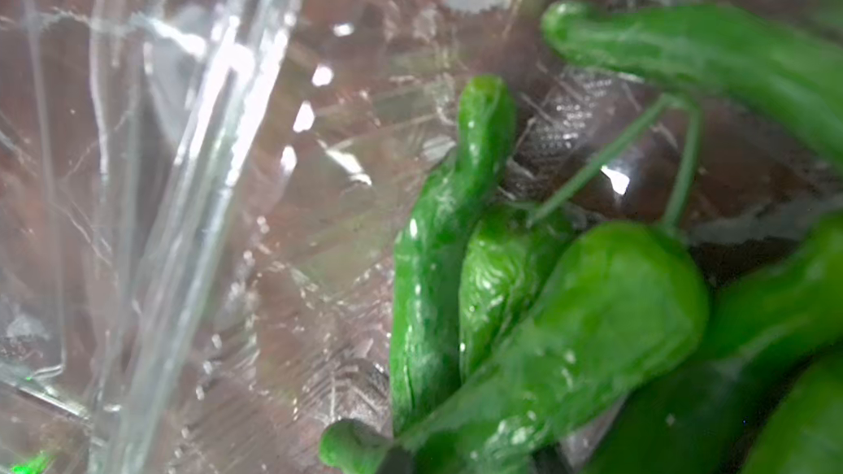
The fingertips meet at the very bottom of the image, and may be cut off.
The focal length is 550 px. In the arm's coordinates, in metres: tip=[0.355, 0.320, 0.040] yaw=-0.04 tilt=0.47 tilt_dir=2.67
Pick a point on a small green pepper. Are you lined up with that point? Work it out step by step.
Small green pepper: pixel (614, 319)
Spot straight below the gripper: (472, 473)
Offset right in the picture ≈ 0.022 m
Offset up in the picture ≈ 0.032 m
Picture right, in the arm's axes = (cos(yaw), sin(yaw)) = (cos(-0.04), sin(-0.04)) = (0.999, -0.040)
Picture up, in the arm's axes = (-sin(yaw), cos(yaw)) = (0.040, 0.999)
Move = offset right × picture right + offset up × picture up = 0.022 × (0.999, -0.040) + 0.032 × (0.040, 0.999) = (0.023, 0.031) m
Goal = tip + move = (0.355, 0.320) + (0.023, 0.031) = (0.378, 0.351) m
Length of the move = √(0.023² + 0.031²) = 0.039 m
Lined up (within 0.02 m)? 0.039 ≥ 0.02, so no
